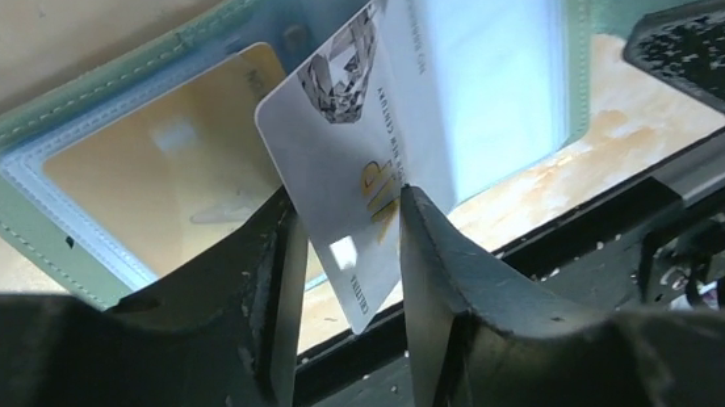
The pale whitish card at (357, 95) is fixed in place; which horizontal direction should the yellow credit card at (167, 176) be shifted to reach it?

right

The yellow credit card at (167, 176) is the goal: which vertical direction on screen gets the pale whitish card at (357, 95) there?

down

